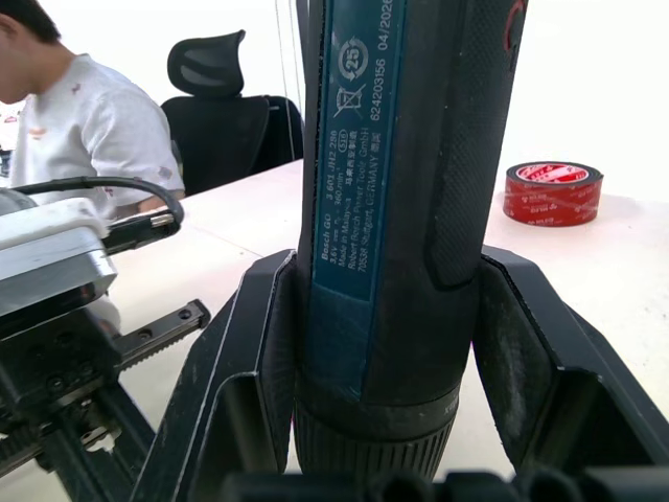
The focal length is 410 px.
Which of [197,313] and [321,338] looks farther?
[197,313]

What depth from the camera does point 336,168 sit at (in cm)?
6.8

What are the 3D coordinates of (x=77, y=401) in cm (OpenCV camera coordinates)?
(-8.7, 5.2, 13.8)

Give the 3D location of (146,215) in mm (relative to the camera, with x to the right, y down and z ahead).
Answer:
(-65, -11, 142)

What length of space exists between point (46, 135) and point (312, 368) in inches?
40.98

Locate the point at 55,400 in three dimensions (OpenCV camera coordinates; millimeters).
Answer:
(-90, 49, 131)

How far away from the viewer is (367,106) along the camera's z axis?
0.063m

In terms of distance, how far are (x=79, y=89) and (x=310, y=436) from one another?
1.009 m

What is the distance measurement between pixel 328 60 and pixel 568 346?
0.188ft

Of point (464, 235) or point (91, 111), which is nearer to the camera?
point (464, 235)

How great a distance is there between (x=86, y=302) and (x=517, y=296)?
120mm

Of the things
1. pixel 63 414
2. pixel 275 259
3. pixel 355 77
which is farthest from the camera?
pixel 63 414

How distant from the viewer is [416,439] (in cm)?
8.3

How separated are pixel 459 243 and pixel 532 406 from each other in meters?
0.028

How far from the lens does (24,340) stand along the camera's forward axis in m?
0.123

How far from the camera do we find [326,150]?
0.223ft

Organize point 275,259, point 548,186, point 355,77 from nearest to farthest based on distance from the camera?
point 355,77 < point 275,259 < point 548,186

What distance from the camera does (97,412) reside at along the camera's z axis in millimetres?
143

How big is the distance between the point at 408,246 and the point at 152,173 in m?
0.905

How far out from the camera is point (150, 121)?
0.872m

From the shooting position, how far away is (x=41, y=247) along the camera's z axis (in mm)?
108

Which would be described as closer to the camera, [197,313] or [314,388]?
[314,388]

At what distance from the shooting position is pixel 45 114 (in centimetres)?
87.3
